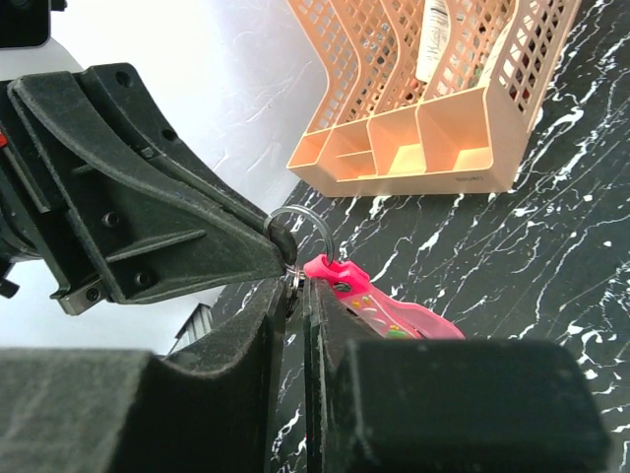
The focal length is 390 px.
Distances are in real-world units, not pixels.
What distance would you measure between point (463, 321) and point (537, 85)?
10.56 inches

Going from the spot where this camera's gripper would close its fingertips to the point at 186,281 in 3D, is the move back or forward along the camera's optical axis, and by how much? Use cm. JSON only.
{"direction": "forward", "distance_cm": 2.2}

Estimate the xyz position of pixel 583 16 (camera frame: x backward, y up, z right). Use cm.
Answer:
(-43.2, 25.2, 30.1)

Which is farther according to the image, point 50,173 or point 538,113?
point 538,113

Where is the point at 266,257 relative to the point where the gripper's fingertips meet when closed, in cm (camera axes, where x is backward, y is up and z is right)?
(0.0, 1.0, -1.1)

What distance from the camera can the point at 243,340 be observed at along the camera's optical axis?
0.274 ft

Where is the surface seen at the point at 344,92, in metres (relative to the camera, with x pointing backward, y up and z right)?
(-0.638, 0.244, 0.047)

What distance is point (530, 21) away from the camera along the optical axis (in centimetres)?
39.6

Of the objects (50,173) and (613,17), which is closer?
(50,173)

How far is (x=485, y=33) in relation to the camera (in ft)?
1.589

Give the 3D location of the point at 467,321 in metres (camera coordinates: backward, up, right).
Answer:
(-0.357, -0.075, 0.140)

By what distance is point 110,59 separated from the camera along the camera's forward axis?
1.988 feet

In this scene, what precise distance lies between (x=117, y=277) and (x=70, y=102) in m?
0.073

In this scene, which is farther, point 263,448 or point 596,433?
point 263,448

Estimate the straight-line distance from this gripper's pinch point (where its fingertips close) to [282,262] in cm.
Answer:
1.0

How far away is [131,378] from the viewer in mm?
33

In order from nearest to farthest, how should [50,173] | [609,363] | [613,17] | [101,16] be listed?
[50,173]
[609,363]
[613,17]
[101,16]

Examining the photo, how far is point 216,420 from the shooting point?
5.3cm

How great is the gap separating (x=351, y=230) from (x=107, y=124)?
41.7 cm

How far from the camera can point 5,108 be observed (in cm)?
14.4

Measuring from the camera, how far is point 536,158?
387 millimetres

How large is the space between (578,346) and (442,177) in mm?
213

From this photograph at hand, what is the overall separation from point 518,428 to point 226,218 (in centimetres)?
13.3

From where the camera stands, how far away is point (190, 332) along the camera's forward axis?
2.636 feet

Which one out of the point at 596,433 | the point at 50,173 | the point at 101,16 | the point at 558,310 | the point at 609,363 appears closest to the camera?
the point at 596,433

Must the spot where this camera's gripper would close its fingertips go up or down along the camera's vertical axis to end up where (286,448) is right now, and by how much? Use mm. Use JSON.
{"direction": "down", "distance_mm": 224}

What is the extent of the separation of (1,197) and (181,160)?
0.095 meters
